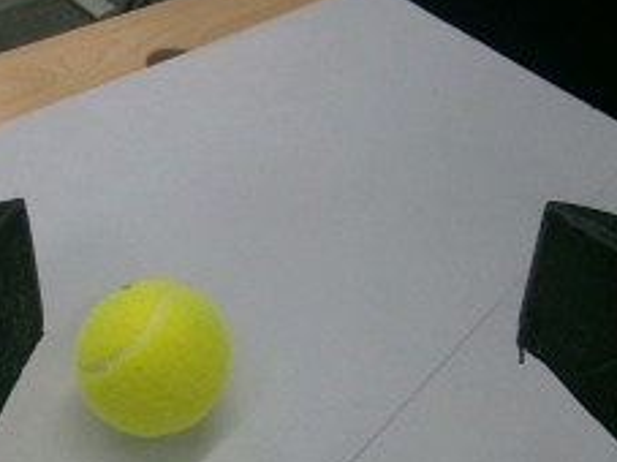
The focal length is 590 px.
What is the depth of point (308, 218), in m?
0.370
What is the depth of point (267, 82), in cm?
45.7
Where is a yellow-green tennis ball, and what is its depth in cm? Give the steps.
Pixel: (153, 338)
Edge pixels: (153, 281), (153, 436)
Span in the image = 436 − 281 = 155 px
True span ≈ 6.3 cm
Distance = focal length × true span ÷ span in the image = 590 × 6.3 ÷ 155 = 24.0 cm
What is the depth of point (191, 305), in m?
0.243
